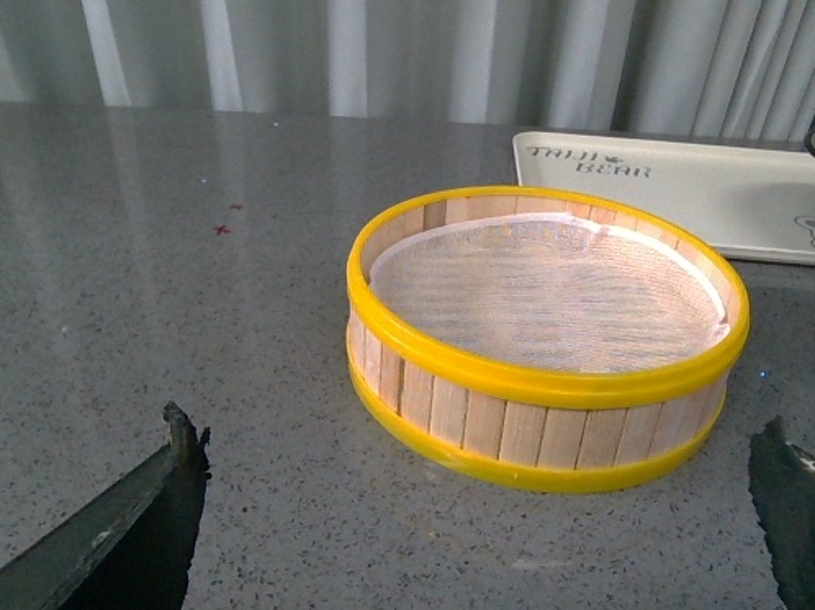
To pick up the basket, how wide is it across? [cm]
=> I'd put it at 18.3 cm.
